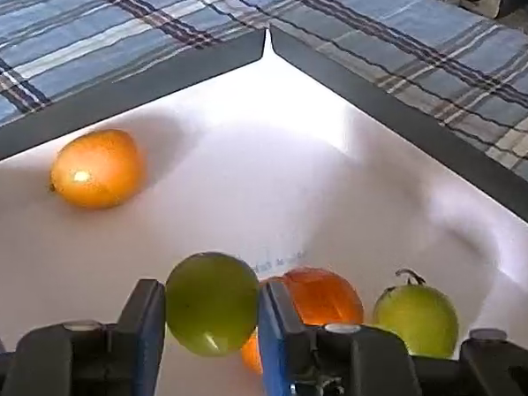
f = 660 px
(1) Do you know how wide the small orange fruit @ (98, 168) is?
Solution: 0.038 metres.
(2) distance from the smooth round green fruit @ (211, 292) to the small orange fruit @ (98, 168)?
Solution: 0.117 metres.
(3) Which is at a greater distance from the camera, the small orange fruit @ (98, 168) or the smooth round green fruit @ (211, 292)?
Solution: The small orange fruit.
